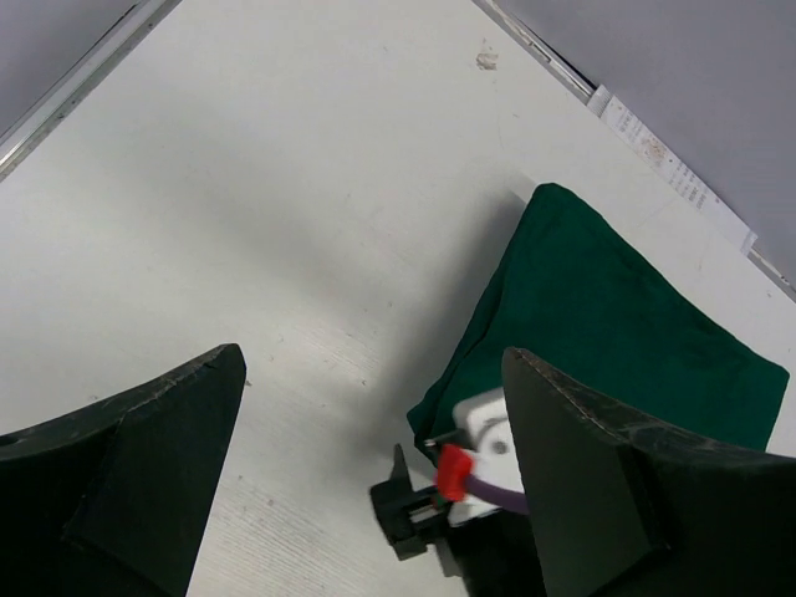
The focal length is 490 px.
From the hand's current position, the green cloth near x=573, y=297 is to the right.
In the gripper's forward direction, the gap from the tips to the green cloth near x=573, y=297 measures 228 mm.
